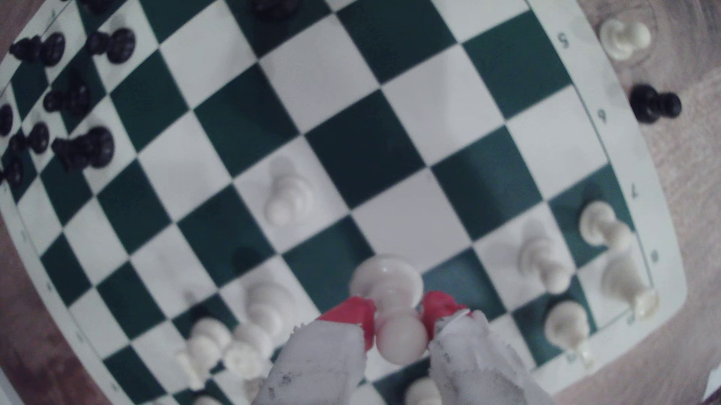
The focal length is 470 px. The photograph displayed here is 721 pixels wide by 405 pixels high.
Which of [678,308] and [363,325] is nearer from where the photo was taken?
[363,325]

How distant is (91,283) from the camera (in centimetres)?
20.8

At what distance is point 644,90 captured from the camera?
170 mm

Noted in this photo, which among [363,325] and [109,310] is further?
[109,310]

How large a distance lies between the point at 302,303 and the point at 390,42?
0.120 m

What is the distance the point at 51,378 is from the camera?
9.05 inches

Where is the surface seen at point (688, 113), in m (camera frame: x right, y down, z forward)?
(0.153, -0.049, 0.173)

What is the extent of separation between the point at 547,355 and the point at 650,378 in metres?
0.080

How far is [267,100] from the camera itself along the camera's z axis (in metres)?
0.184

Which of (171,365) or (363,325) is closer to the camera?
(363,325)

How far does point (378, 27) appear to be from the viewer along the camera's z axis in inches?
6.92

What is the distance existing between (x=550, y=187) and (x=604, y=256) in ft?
0.147

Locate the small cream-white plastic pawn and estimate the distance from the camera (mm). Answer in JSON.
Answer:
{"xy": [392, 308], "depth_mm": 107}

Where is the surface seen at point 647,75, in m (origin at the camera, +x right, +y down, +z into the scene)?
(0.125, -0.064, 0.171)

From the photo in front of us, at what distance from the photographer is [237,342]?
155 mm

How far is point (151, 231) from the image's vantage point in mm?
199

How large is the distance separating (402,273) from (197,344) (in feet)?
0.402

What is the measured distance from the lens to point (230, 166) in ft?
0.626
